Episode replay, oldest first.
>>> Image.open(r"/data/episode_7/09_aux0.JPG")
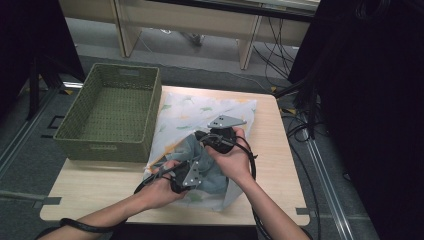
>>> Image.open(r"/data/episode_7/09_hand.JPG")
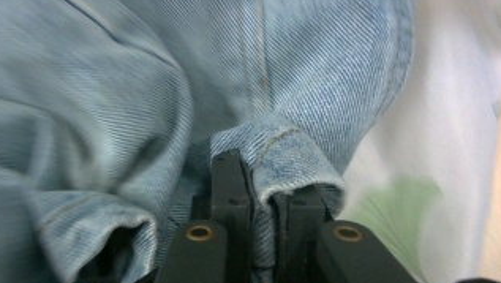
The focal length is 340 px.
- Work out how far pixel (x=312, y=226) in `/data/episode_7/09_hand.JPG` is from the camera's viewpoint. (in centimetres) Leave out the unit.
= 8.0
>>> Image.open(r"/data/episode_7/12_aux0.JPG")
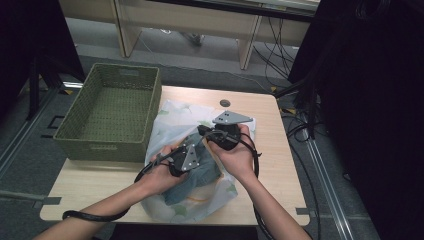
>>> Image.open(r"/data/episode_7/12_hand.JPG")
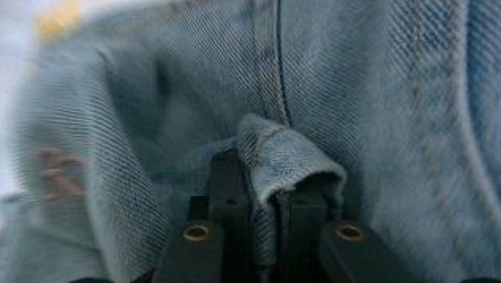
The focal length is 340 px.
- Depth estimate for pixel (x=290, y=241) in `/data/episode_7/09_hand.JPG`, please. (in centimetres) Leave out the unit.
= 8.0
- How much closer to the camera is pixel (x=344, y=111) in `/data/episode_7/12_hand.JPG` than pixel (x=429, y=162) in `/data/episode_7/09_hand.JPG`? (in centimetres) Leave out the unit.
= 4.0
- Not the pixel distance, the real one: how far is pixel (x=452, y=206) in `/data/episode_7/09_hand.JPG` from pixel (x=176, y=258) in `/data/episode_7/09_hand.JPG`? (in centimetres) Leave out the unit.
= 12.6
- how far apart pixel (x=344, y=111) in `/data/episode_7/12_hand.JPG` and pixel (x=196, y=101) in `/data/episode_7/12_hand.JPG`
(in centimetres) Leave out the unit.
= 6.5
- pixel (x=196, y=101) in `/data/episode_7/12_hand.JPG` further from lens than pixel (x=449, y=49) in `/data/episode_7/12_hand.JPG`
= Yep
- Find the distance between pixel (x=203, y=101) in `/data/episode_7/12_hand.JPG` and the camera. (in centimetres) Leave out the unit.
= 14.9
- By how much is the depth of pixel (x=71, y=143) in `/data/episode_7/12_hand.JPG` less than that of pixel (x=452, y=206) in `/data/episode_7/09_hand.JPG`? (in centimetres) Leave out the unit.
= 3.2
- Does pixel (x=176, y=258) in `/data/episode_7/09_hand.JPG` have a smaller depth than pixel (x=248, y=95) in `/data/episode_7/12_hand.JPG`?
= Yep
